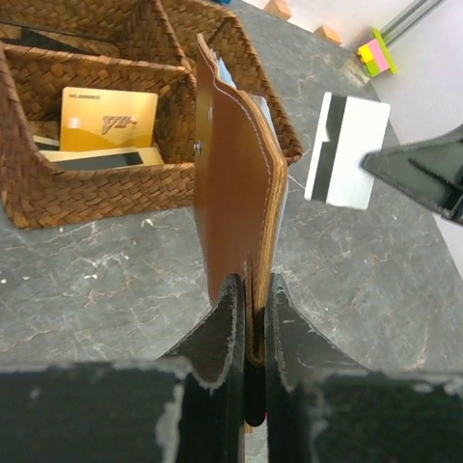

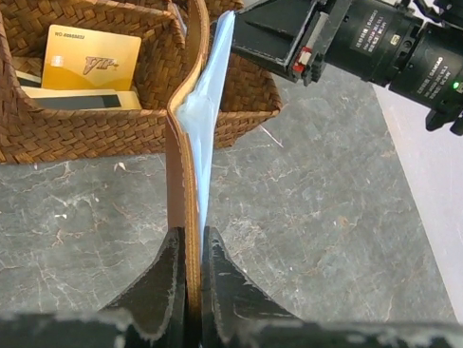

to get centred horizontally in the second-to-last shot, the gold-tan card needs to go right.
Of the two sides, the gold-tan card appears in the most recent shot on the left.
